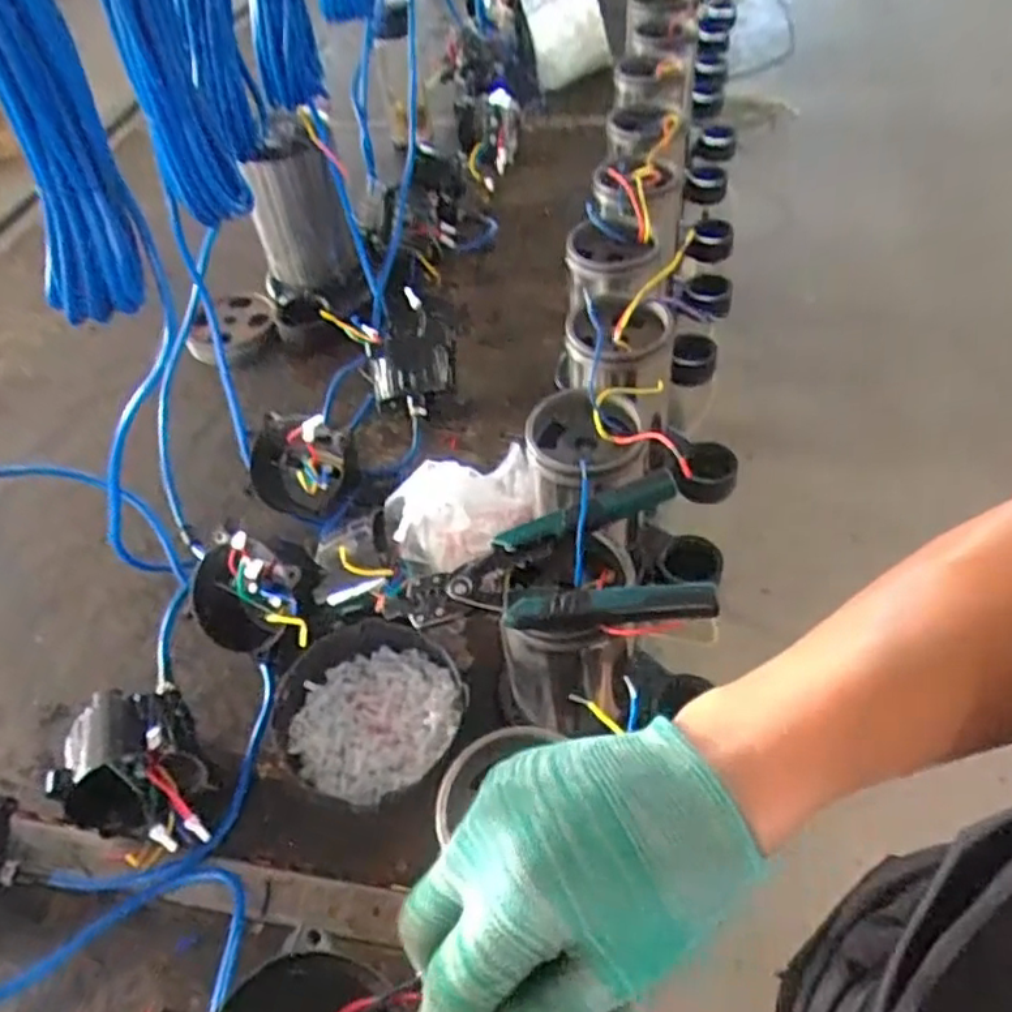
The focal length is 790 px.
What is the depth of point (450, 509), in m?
0.664
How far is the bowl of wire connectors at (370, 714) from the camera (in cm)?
62.6
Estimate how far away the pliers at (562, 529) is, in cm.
49.6
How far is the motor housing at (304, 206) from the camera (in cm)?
91.9
